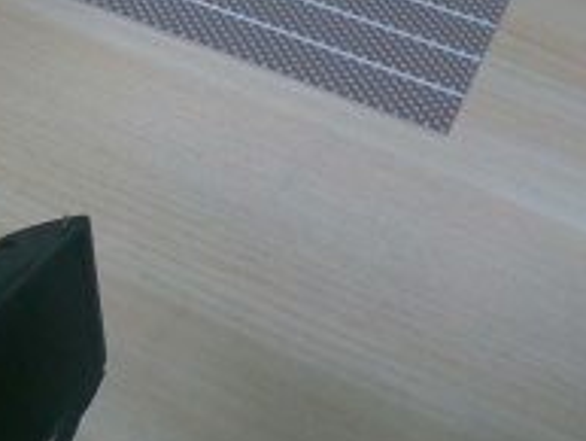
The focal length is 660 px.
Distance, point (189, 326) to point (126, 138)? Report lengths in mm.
Just about 49 millimetres.
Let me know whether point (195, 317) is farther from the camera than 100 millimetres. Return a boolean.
true
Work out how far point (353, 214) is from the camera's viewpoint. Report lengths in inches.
Depth: 5.7 inches.
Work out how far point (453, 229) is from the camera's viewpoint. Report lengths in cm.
14.2 centimetres, roughly.
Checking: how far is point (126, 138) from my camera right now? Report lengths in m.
About 0.157 metres from the camera.
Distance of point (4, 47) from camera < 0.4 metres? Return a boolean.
true
